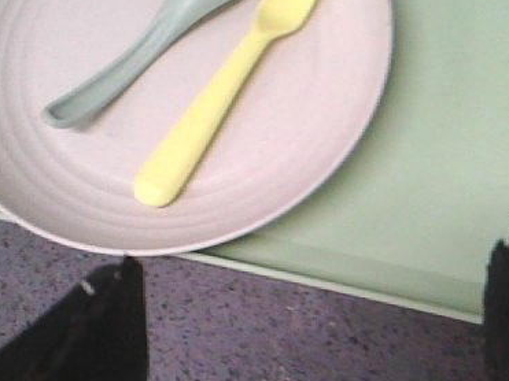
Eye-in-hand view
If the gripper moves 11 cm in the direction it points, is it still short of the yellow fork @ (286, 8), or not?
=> Yes.
